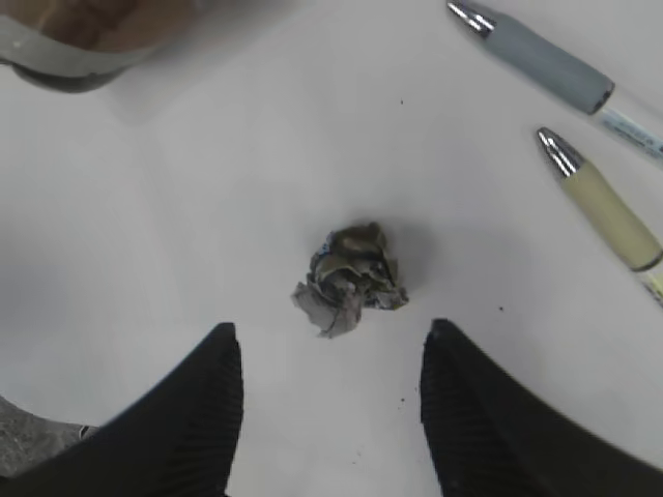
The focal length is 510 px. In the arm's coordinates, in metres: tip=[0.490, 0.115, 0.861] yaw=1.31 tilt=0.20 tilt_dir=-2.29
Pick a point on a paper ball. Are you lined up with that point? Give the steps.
Paper ball: at (351, 280)
Spot straight below the gripper: (350, 262)
Gap right in the picture ≈ 0.002 m
Gap up in the picture ≈ -0.006 m
Picture right, in the arm's axes = (cos(yaw), sin(yaw)) = (cos(1.31), sin(1.31)) = (0.258, 0.966)
Picture up, in the arm's axes = (-sin(yaw), cos(yaw)) = (-0.966, 0.258)
Move = gap right × picture right + gap up × picture up = 0.002 × (0.258, 0.966) + (-0.006) × (-0.966, 0.258) = (0.006, 0.000) m
New position = tip + move = (0.490, 0.115) + (0.006, 0.000) = (0.496, 0.115) m
Distance to move = √(0.006² + 0.000²) = 0.006 m
Lined up (within 0.02 m)? 0.006 < 0.02, so yes
